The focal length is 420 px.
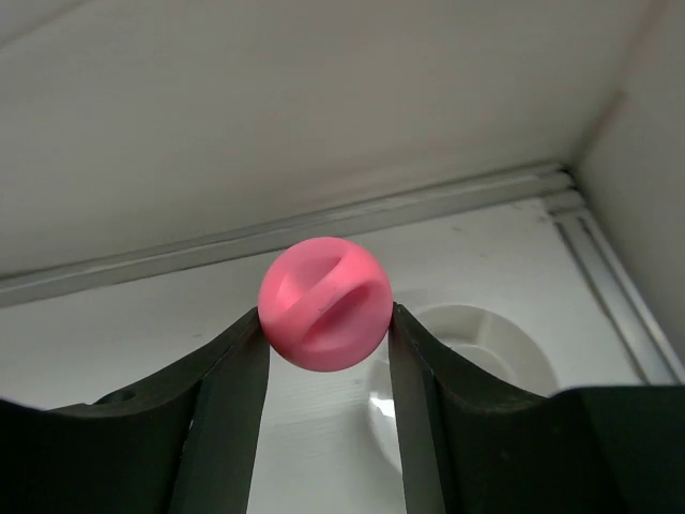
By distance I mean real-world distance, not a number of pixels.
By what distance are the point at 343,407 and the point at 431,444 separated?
35.5 centimetres

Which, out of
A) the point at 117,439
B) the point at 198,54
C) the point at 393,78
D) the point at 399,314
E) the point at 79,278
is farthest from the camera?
the point at 79,278

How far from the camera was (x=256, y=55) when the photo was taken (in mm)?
328

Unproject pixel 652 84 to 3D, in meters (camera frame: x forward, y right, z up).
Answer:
(0.392, 0.288, 0.165)

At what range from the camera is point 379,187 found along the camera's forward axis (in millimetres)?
514

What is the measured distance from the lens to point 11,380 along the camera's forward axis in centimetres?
44.5

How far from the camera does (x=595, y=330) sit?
43.1cm

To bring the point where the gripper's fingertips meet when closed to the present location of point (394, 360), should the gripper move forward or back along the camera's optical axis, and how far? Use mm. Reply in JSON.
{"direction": "back", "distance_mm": 19}

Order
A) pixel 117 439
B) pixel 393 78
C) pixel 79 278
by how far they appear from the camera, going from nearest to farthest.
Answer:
pixel 117 439
pixel 393 78
pixel 79 278

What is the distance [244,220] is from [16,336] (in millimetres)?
285

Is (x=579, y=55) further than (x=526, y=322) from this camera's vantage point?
No

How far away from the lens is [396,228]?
0.507m

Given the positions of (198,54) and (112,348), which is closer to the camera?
(198,54)

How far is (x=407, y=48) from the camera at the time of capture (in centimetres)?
34.8

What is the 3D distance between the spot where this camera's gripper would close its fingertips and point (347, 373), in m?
0.293

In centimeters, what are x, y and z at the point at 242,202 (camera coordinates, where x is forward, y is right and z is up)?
(48.7, -11.8, 6.6)

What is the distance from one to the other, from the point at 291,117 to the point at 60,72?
181 millimetres

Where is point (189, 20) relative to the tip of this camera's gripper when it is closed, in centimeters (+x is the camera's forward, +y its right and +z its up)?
(14.6, -10.4, 18.7)

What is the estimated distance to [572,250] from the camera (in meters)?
0.492

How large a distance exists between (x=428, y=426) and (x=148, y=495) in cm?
4.7

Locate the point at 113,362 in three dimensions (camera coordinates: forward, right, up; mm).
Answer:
(447, -246, -109)

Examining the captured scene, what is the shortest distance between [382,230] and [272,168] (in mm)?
149

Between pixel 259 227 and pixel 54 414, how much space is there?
49.1cm

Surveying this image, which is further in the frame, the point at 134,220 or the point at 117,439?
the point at 134,220

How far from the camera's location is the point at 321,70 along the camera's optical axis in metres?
0.351

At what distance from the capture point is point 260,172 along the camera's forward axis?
449mm

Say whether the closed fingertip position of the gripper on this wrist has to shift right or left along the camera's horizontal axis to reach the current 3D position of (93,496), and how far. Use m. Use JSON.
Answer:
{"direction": "left", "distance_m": 0.025}
